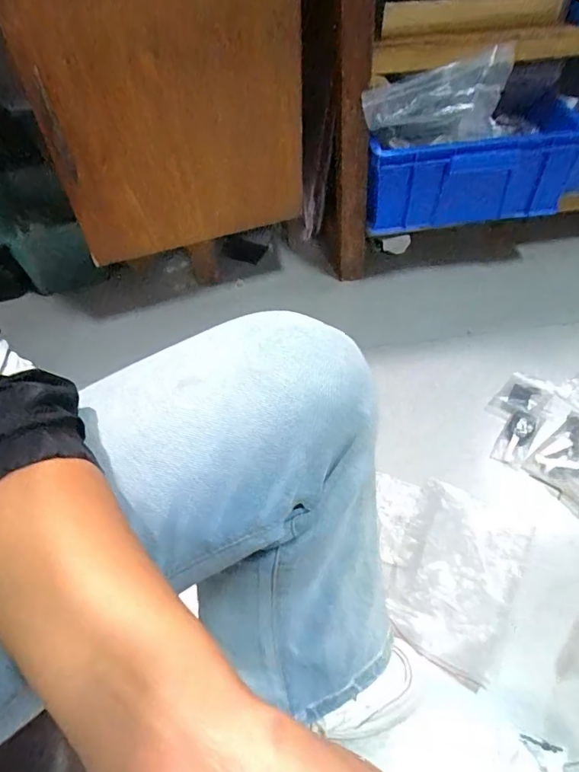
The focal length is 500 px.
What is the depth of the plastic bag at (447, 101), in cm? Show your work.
Opposite edges: (364, 121), (512, 69)
Real size ≈ 24.0 cm
Size in the image = √((512 − 364)² + (121 − 69)²) = 157 px
Depth = focal length × real size ÷ size in the image = 500 × 24.0 ÷ 157 = 76.4 cm
